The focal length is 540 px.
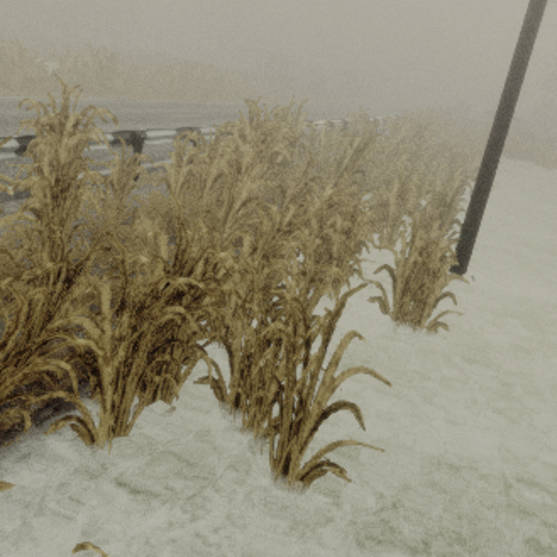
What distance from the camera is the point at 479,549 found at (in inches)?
180

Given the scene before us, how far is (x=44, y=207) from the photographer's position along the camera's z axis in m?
5.09

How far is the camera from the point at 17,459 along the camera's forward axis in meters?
4.22

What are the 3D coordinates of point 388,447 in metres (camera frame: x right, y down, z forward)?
(1.06, 1.53, 5.45)

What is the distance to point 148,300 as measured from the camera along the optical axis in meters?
4.01

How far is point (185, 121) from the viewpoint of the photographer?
17.3m

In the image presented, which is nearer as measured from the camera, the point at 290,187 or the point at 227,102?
the point at 290,187

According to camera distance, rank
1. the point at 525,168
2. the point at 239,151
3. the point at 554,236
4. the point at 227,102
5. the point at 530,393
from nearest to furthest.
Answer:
the point at 530,393
the point at 239,151
the point at 554,236
the point at 227,102
the point at 525,168

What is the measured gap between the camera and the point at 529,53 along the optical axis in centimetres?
797

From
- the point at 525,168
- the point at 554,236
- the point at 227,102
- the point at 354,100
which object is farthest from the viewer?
the point at 354,100

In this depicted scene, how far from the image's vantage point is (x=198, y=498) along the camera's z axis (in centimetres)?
448

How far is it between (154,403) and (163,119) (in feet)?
44.4

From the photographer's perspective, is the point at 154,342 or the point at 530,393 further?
the point at 530,393

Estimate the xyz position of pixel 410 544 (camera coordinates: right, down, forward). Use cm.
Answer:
(101, 194, 448)

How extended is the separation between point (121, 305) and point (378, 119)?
25746 millimetres

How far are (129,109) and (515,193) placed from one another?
16.5 metres

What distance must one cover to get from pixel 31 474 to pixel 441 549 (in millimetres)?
3056

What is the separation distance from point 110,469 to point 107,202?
3.89 m

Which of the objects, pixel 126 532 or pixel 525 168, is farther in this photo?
pixel 525 168

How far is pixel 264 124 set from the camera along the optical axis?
945 centimetres

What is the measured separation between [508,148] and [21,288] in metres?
32.6

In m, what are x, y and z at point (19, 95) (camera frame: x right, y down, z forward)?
(-8.44, -6.06, 17.34)
